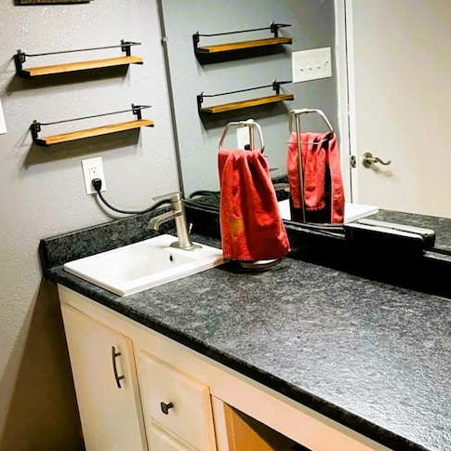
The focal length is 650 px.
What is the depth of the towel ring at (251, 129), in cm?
195.9
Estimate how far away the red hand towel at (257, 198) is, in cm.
181.2
